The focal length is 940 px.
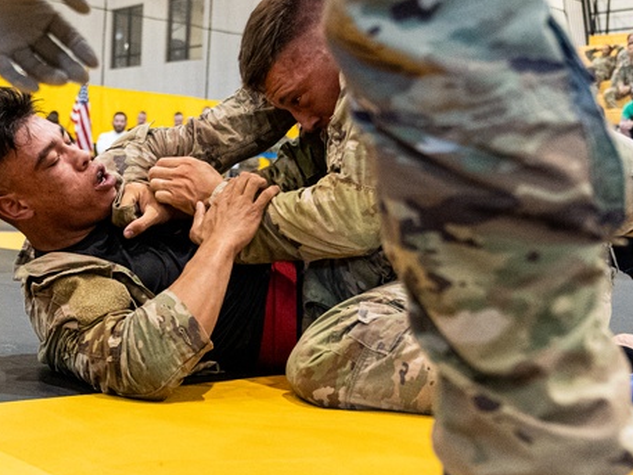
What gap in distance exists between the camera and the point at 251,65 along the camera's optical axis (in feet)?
6.95

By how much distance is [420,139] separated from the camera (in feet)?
2.50

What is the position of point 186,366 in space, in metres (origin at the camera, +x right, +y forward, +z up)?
(-0.25, 1.79, -0.25)

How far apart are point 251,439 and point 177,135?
1022 millimetres

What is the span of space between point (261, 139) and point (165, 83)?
1661cm

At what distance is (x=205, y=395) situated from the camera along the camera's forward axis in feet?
6.43

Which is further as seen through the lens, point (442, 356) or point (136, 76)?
point (136, 76)

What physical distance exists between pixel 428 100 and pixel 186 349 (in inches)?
43.8

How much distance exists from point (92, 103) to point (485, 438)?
13537 millimetres

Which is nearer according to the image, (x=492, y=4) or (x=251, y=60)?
(x=492, y=4)

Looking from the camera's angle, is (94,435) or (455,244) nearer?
(455,244)

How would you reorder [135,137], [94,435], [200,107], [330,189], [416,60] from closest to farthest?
[416,60], [94,435], [330,189], [135,137], [200,107]

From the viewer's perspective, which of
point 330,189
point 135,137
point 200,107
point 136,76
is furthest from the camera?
point 136,76

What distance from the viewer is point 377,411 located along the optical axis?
6.21 feet

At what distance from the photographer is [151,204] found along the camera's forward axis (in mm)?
2111

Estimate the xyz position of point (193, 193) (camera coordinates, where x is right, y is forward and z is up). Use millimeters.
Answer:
(-271, 2050, 98)

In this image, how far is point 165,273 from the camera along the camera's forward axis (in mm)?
2092

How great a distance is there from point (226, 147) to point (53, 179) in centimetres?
51

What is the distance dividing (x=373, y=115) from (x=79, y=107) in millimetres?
11654

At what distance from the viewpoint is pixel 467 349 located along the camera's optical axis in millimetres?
775

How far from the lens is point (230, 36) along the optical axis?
17.5 metres

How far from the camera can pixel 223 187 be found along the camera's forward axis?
2.01 m

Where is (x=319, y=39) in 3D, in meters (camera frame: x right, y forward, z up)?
(0.00, 2.05, 0.43)
